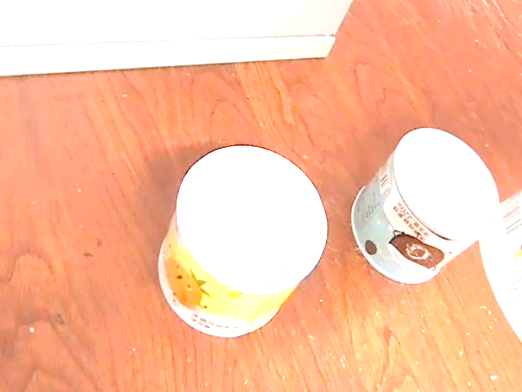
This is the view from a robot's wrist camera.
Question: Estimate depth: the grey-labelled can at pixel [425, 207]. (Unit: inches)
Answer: 12.5

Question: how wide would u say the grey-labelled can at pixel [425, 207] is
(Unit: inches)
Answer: 2.7

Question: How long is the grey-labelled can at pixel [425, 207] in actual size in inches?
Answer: 3.8

